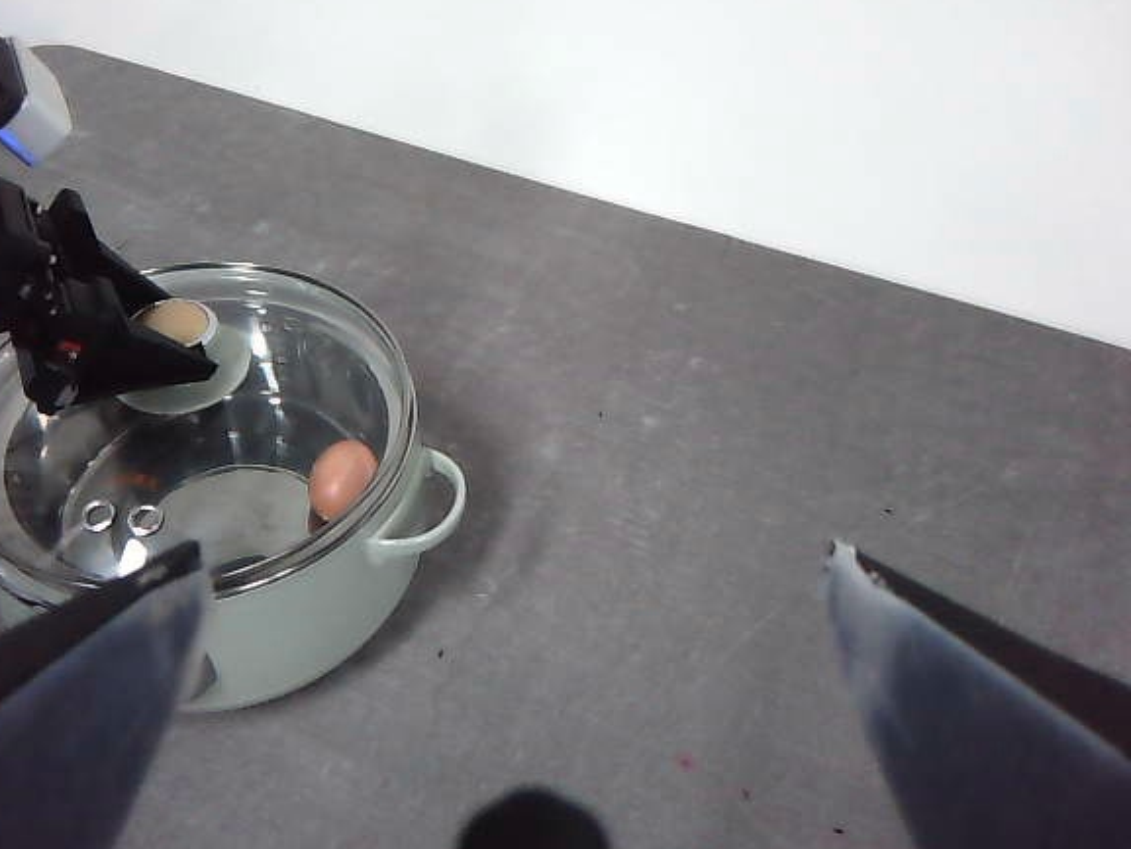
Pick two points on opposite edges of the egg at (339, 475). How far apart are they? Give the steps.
True size ≈ 5.0 cm
Endpoints: (312, 506), (367, 445)
Size in the image = √((367 - 312)² + (506 - 445)²) = 82 px
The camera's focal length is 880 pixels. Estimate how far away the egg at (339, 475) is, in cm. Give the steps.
Depth = focal length · true size / size in the image = 880 · 5.0 / 82 = 53.7 cm
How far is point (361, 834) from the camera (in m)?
0.473
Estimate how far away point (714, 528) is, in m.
0.630
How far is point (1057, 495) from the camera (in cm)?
67.4
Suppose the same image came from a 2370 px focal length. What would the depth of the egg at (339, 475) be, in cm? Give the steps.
Depth = focal length · true size / size in the image = 2370 · 5.0 / 82 = 144.5 cm
